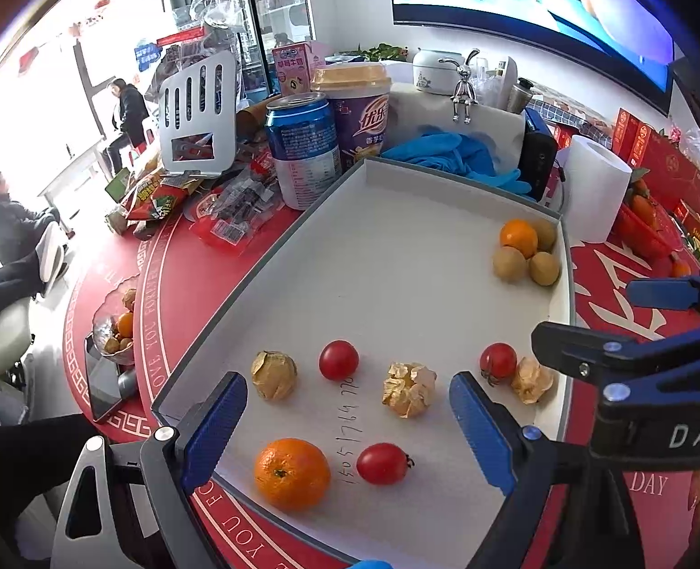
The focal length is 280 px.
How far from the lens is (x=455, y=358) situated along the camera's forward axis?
161 millimetres

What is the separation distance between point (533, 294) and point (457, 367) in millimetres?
96

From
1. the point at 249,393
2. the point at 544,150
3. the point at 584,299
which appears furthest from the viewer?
the point at 544,150

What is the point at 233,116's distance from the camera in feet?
0.68

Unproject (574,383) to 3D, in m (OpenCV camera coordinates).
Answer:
(0.159, 0.066, 0.139)

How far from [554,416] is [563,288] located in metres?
0.10

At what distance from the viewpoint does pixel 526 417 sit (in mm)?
130

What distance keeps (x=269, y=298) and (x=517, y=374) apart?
0.17 meters

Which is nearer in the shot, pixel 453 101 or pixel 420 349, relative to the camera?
pixel 420 349

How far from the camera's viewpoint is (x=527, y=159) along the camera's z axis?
236mm

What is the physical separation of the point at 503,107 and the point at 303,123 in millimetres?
204

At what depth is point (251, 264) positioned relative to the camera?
0.773ft

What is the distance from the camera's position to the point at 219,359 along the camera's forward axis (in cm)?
16.4

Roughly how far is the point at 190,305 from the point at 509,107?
364mm

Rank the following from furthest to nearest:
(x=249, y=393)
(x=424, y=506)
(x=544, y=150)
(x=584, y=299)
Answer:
1. (x=544, y=150)
2. (x=584, y=299)
3. (x=249, y=393)
4. (x=424, y=506)

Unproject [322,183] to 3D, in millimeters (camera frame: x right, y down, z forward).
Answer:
(-25, -94, 247)

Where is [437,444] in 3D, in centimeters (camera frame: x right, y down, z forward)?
(4.8, 8.7, 12.9)

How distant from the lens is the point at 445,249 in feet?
0.73

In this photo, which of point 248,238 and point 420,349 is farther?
point 248,238

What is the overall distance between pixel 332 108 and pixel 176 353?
24.6 cm

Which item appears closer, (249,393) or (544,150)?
(249,393)

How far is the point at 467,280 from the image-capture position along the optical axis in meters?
0.20

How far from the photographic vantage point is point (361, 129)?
243 millimetres
